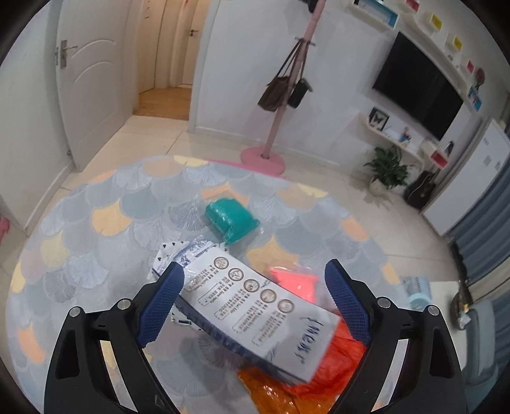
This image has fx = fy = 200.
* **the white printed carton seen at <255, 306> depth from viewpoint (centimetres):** 11.1
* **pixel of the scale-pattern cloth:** <96, 229>
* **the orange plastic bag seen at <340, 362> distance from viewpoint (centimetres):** 11.0
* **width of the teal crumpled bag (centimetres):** 3.7
